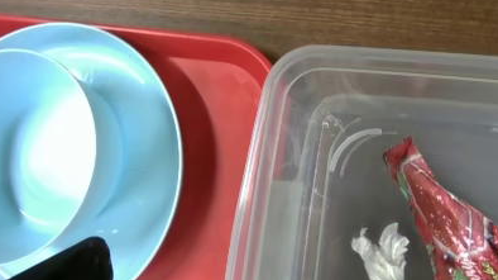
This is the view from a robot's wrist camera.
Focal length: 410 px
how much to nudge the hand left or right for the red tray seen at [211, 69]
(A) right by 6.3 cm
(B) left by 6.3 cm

(B)

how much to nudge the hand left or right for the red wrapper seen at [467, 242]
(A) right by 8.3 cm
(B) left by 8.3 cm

(A)

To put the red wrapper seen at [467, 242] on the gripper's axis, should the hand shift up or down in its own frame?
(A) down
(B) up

(A)

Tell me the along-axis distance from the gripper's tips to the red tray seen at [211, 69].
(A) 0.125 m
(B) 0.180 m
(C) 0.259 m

(B)

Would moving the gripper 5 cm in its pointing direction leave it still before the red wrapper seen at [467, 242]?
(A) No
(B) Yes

(B)

